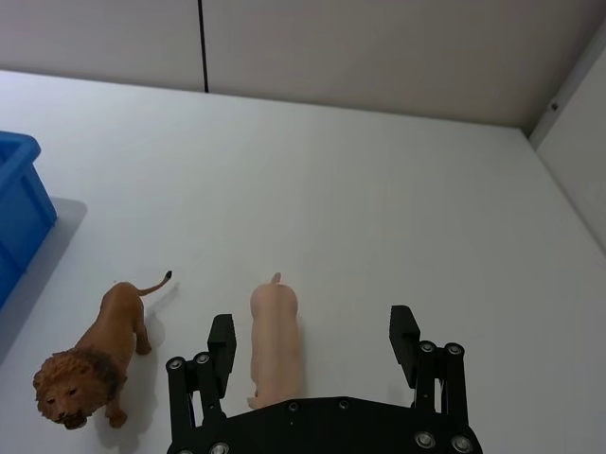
Q1. Estimate how far from the lens the spot at 525,317 is. Tell me briefly.
A1. Roughly 29.0 centimetres from the viewpoint.

Q2. Tell me: the brown lion doll seen at 95,355 or the pink doll seen at 274,344, which is nearer the camera? Answer in a sentence.
A2. The closer one is the brown lion doll.

Q3. If I drew a straight line from the pink doll seen at 274,344 to the brown lion doll seen at 95,355, how long would it be? Answer in a sentence.
A3. They're about 9.5 centimetres apart.

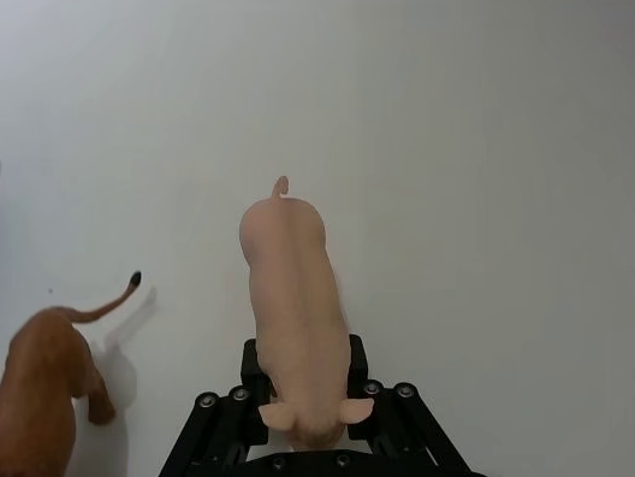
Q4. Estimate how far from the lens the pink doll seen at 298,307 is. Tell me briefly.
A4. Roughly 15.1 centimetres from the viewpoint.

Q5. Tell me: the spot at 218,461 or the spot at 555,107, which is nearer the camera? Answer in a sentence.
A5. The closer one is the spot at 218,461.

Q6. If I drew a straight line from the pink doll seen at 298,307 to the spot at 375,294, how long would it be? Answer in a sentence.
A6. They're about 6.7 centimetres apart.

